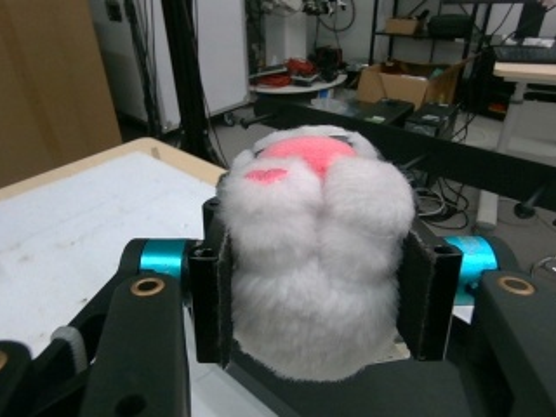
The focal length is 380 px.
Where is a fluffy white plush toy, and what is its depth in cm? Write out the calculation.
Location: (317, 200)
Edges: (237, 263), (399, 244)
Span in pixels = sqrt((399 - 237)**2 + (263 - 244)**2) = 163 px
Actual span ~ 3.8 cm
Distance = focal length * actual span / span in pixels = 380 * 3.8 / 163 = 8.9 cm
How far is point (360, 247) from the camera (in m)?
0.085
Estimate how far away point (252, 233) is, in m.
0.086
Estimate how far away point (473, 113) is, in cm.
260.4
